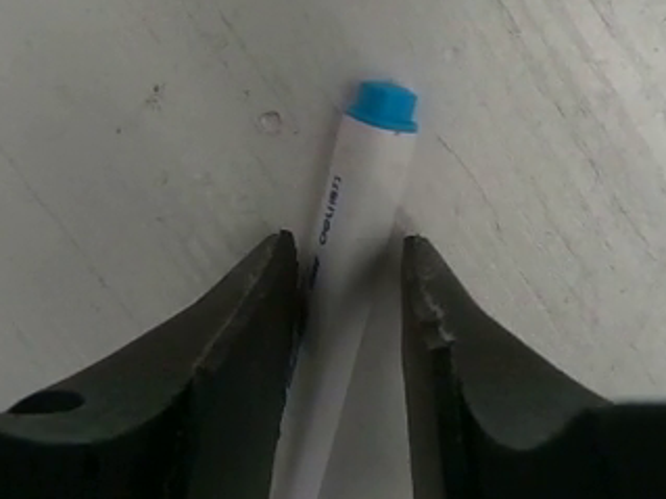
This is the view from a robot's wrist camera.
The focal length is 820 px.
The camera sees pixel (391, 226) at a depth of 0.15 meters.
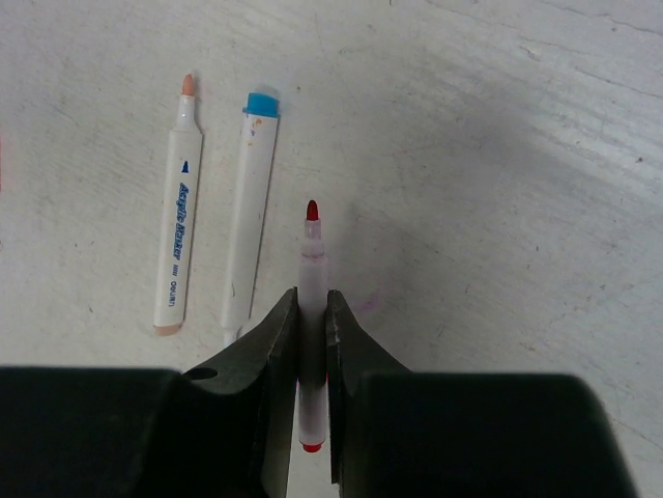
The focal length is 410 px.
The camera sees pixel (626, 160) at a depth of 0.12 meters.
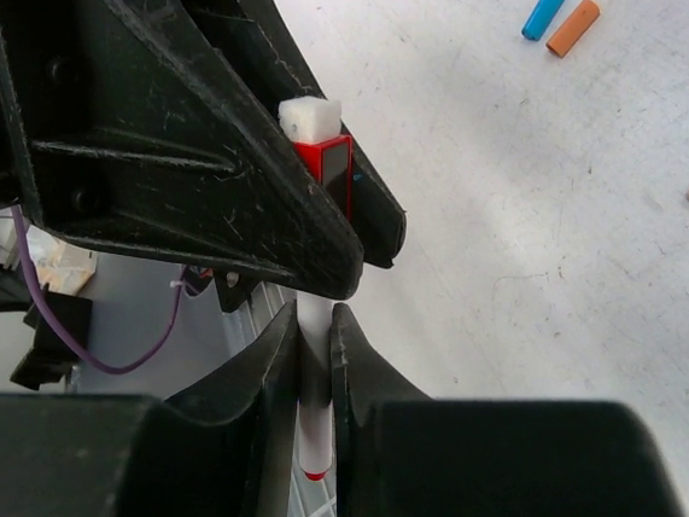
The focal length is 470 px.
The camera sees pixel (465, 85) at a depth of 0.33 meters.
